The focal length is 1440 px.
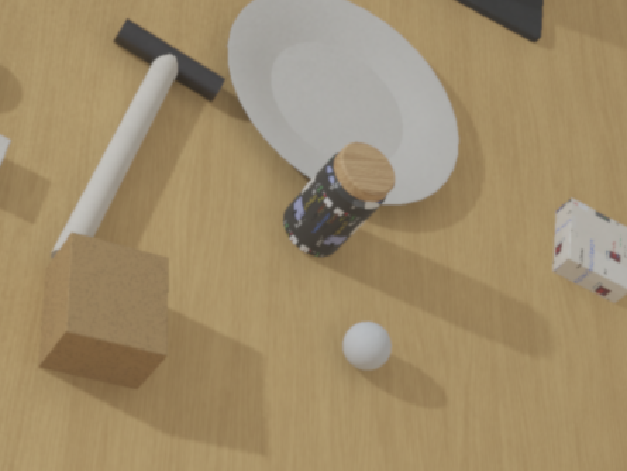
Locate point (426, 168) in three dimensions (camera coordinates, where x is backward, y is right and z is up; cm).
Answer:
(-146.4, 11.4, 6.8)

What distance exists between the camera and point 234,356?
1.230m

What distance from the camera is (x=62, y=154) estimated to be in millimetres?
1253

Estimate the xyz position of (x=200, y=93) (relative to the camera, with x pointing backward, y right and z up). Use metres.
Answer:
(-1.367, -0.107, 0.135)

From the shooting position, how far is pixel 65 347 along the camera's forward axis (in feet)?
3.613

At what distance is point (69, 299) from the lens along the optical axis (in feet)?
3.607

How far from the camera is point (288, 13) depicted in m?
1.488

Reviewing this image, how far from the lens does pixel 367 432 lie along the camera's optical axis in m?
1.258

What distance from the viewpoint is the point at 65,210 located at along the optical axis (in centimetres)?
122.1

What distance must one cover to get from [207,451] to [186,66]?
1.268 ft

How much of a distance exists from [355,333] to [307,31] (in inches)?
14.91

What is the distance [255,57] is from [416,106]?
191 mm

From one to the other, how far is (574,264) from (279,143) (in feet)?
1.107

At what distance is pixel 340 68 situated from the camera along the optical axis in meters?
1.498
